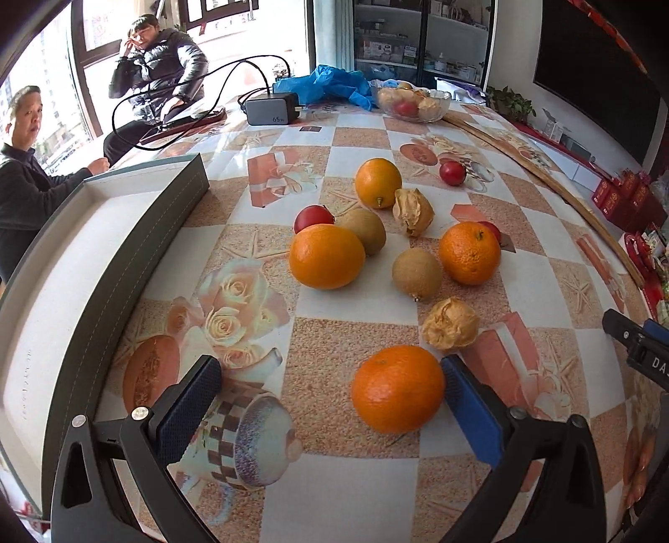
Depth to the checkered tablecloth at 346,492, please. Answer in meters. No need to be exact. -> 0.08 m
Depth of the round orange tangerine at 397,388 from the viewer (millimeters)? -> 81 mm
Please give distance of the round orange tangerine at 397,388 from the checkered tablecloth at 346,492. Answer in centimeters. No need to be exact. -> 5 cm
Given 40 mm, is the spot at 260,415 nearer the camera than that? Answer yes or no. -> no
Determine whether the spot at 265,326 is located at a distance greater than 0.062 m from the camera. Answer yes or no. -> yes
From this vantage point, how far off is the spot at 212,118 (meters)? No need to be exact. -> 0.33 m
